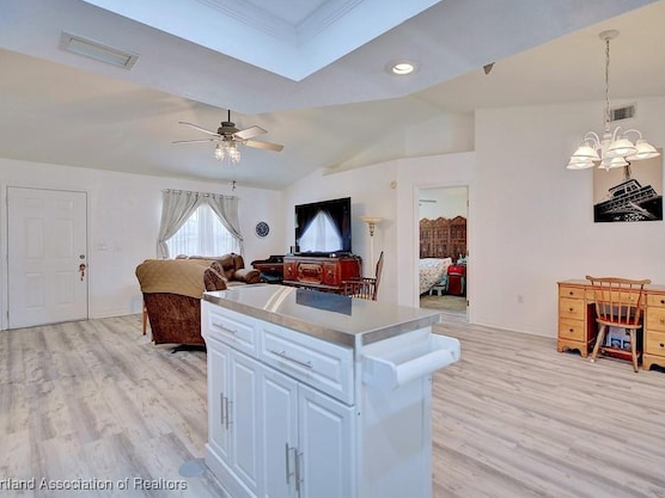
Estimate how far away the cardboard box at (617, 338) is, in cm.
377.5
